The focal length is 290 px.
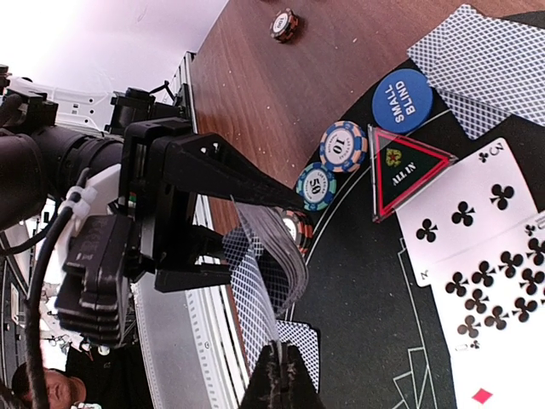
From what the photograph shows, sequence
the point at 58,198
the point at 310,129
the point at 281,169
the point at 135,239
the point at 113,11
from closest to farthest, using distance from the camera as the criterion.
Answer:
the point at 135,239, the point at 58,198, the point at 310,129, the point at 281,169, the point at 113,11

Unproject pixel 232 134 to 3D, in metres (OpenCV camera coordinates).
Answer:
(-0.058, -0.089, 0.372)

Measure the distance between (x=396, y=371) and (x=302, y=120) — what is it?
22.7 cm

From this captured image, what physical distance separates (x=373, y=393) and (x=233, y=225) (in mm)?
239

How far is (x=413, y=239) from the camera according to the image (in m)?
0.169

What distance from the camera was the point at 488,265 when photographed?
12.7 cm

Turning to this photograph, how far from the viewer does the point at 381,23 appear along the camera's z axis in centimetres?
20.0

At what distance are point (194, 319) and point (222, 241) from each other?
26.8cm

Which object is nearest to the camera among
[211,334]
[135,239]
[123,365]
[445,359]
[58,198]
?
[135,239]

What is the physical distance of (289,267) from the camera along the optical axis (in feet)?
0.427

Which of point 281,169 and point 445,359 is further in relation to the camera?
point 281,169

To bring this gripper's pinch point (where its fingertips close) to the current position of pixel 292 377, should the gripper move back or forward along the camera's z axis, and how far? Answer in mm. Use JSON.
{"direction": "back", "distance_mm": 23}

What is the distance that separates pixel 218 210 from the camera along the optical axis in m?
0.380

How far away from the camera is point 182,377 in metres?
0.439

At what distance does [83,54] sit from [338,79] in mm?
624

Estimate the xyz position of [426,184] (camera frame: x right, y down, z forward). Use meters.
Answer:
(0.093, -0.011, 0.164)

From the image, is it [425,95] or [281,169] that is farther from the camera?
[281,169]

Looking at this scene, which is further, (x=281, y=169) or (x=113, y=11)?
(x=113, y=11)

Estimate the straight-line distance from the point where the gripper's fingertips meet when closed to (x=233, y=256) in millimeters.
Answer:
87

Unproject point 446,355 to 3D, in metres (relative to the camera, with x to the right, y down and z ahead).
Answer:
(0.103, 0.093, 0.138)

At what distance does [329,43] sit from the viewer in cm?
24.7

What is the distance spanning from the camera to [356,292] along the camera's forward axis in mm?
199

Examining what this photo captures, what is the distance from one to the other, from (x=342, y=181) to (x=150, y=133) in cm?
14.4

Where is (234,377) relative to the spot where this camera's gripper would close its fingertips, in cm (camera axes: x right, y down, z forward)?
(-5.4, 16.4, 22.2)

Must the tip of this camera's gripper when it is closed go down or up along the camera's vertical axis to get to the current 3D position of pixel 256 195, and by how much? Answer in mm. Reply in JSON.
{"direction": "up", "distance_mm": 58}

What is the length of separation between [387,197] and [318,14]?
21.6cm

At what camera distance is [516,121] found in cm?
12.0
